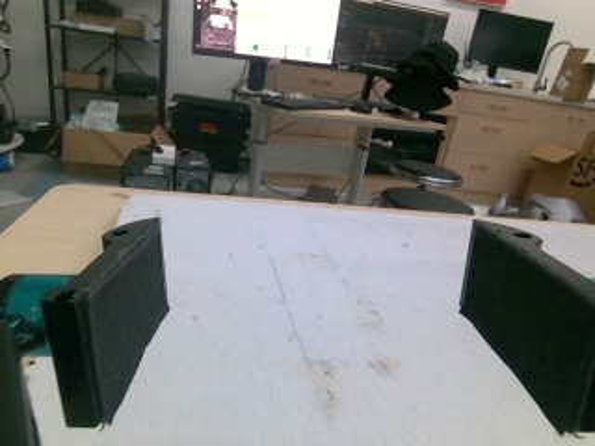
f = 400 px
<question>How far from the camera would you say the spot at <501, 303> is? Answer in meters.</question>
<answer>0.09</answer>
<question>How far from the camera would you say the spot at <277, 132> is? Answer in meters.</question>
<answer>2.69</answer>
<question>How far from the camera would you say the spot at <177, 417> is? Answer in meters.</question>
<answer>0.17</answer>
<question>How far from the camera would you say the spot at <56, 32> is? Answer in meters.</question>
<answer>2.52</answer>
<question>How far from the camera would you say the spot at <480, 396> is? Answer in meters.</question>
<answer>0.22</answer>
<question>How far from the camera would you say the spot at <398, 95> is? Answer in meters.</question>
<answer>1.70</answer>
